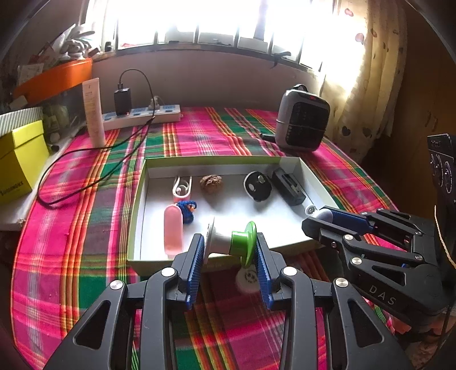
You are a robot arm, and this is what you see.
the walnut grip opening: 0.028 m.
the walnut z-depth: 0.213 m.
